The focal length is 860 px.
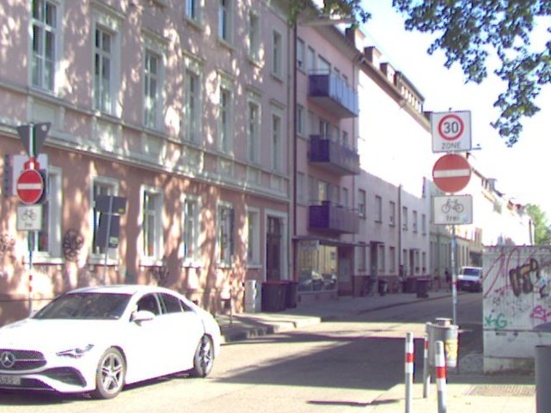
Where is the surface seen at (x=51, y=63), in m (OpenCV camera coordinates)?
(-5.08, -3.14, 19.49)

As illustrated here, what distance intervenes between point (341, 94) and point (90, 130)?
64.4 feet

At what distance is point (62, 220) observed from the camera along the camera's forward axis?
19467 millimetres

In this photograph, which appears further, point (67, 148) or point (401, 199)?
point (401, 199)

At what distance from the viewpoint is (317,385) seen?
12.4 meters

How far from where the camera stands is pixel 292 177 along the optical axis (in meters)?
34.8

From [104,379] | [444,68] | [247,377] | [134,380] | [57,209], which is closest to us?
[104,379]

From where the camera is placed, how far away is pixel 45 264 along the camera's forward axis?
61.0 ft

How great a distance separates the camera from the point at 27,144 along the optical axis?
60.1ft

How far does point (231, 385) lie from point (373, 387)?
6.74 feet

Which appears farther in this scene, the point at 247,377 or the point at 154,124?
the point at 154,124

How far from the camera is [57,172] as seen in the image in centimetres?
1928

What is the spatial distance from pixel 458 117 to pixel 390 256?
41.1 metres

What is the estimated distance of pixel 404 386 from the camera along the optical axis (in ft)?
37.2

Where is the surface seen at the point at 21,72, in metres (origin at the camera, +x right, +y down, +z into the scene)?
(-5.37, -2.76, 18.23)

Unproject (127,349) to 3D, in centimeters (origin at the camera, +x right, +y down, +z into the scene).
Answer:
(-191, 180, 1100)

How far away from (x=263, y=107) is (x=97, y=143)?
11.9 meters

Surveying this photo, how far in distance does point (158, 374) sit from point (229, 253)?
38.3 feet

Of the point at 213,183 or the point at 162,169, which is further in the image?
the point at 213,183

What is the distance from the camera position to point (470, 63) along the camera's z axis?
91.9 ft

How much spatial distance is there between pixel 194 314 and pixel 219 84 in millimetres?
15747

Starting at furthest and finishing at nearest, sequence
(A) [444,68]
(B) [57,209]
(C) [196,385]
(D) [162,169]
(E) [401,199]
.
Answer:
(E) [401,199]
(A) [444,68]
(D) [162,169]
(B) [57,209]
(C) [196,385]

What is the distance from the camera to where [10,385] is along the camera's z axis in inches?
404
